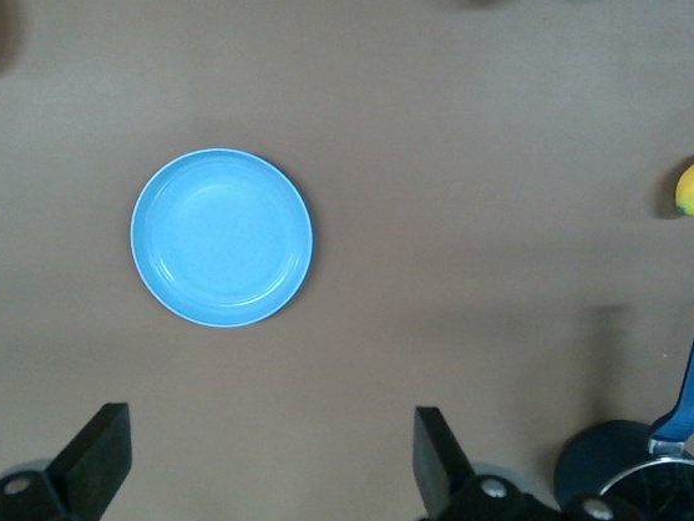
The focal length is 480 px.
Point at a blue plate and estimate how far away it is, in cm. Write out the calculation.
Pixel: (221, 237)
Edge pixels: (130, 238), (313, 238)
Apparent size = 313 - 130 = 183 px
Physical size: about 20.3 cm
Distance = focal length * physical size / apparent size = 480 * 20.3 / 183 = 53.2 cm
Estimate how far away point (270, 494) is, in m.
0.611
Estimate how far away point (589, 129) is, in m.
0.521
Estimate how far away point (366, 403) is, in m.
0.585
